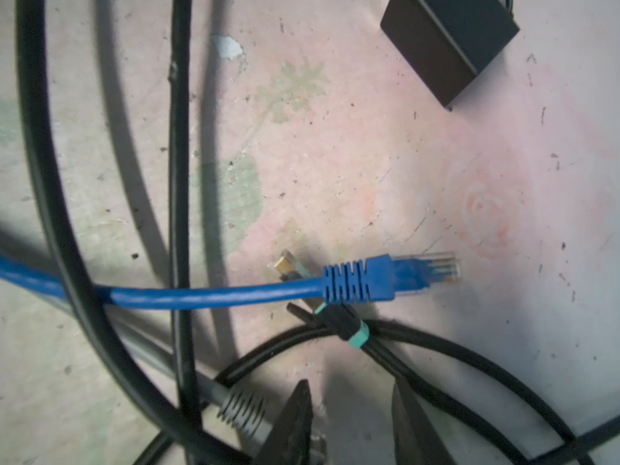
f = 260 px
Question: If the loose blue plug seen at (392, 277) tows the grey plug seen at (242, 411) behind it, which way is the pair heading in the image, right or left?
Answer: right

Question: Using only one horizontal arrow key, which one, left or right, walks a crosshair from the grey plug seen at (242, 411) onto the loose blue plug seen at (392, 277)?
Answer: right

